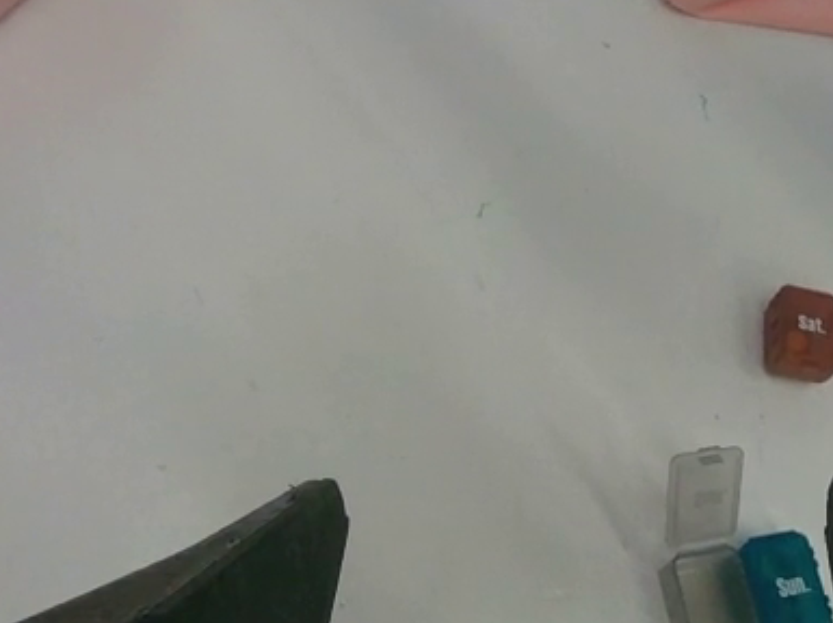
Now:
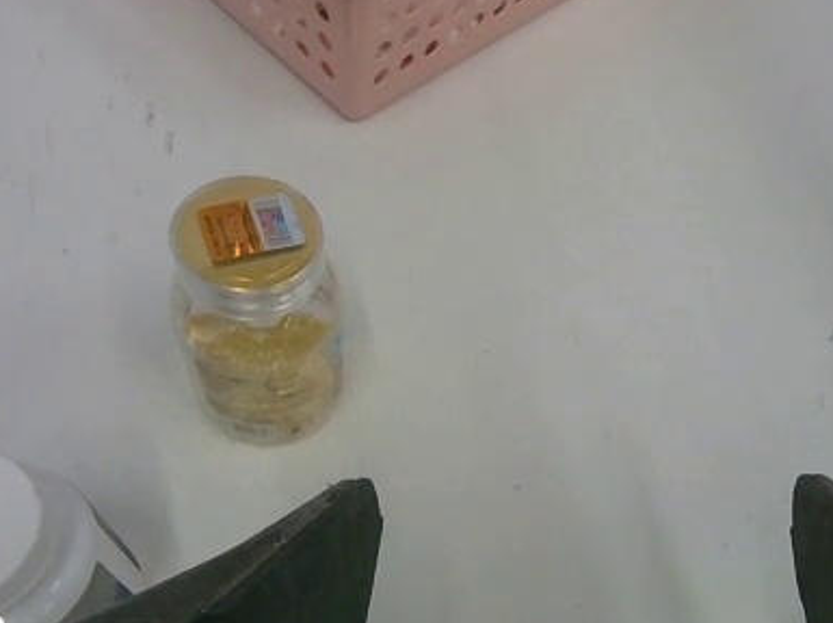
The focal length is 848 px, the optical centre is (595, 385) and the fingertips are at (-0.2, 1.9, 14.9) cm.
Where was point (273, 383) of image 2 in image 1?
out of view
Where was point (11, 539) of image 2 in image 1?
out of view
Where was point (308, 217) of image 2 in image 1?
out of view
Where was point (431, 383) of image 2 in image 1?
[39, 394]
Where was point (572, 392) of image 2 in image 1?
[205, 353]
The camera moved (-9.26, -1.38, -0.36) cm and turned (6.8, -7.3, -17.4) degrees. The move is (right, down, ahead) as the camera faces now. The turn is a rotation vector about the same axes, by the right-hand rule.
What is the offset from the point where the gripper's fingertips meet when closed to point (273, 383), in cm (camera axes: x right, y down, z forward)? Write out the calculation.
In image 1: out of view, so can't triangulate
Estimated depth ≈ 26.1 cm
Right of the camera = (x − centre x) × depth / focal length = (273 − 595) × 26.1 / 848 = -9.9 cm
Down from the camera = (y − centre y) × depth / focal length = (383 − 385) × 26.1 / 848 = -0.1 cm
From the fingertips = (right, down, depth) − fingertips = (-9.9, -0.1, 26.1) − (-0.2, 1.9, 14.9) = (-9.7, -2.0, 11.2) cm
Between the fingers? no
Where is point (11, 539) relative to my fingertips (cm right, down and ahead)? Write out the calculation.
In image 1: out of view, so can't triangulate
Estimated depth ≈ 19.0 cm
Right of the camera ≈ -13.3 cm
Down from the camera ≈ 3.5 cm
From the fingertips = (right, down, depth) − fingertips = (-13.3, 3.5, 19.0) − (-0.2, 1.9, 14.9) = (-13.1, 1.6, 4.1) cm
Between the fingers? no
